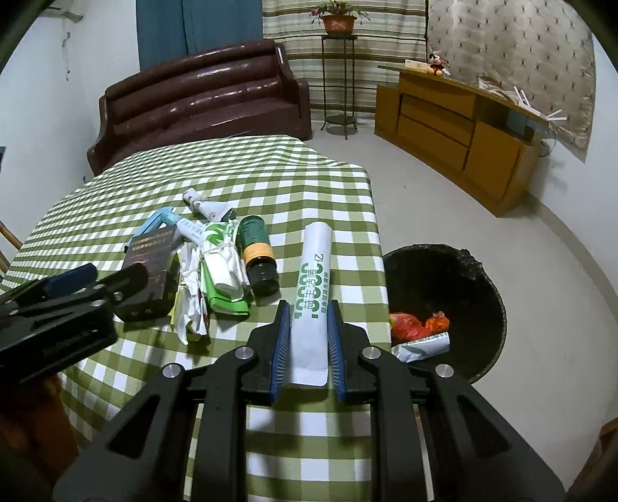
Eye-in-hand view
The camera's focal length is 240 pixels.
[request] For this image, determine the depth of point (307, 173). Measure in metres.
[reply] ~0.276 metres
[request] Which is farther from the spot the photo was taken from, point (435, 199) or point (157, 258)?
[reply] point (435, 199)
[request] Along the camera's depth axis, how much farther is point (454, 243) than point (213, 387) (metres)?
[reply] ~0.921 metres
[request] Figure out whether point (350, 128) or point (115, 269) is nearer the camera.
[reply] point (115, 269)
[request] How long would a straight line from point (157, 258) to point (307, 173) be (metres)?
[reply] ~0.191 metres
